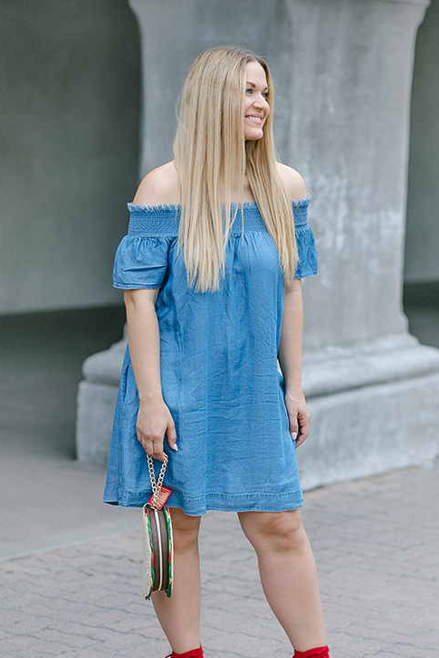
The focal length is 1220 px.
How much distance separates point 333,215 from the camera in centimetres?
671

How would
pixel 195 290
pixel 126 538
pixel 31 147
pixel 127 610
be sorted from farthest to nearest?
1. pixel 31 147
2. pixel 126 538
3. pixel 127 610
4. pixel 195 290

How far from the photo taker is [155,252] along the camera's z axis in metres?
3.30

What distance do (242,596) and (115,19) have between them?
10832mm

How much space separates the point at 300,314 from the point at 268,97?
628 mm

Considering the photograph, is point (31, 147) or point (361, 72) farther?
point (31, 147)

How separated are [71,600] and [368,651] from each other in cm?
117

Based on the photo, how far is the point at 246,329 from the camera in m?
3.35

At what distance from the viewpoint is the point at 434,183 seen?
19.1m

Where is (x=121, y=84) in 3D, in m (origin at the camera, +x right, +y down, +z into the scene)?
(-1.18, -2.94, 14.81)

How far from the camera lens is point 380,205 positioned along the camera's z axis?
7002 mm

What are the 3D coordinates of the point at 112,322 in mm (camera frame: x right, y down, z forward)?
(-1164, -69, 13326)

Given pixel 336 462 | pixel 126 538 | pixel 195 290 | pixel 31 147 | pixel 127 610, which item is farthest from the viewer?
pixel 31 147

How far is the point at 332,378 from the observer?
6.57 m

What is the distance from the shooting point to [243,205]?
11.0 feet

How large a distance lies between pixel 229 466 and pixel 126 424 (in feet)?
1.01

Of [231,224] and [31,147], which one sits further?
[31,147]

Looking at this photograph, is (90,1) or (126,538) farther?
(90,1)

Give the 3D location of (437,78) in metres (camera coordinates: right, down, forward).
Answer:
(3.34, -3.84, 18.84)

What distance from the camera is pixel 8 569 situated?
16.5ft

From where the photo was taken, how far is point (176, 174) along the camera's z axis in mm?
3352

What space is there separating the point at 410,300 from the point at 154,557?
13692 mm

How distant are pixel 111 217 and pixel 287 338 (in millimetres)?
11550
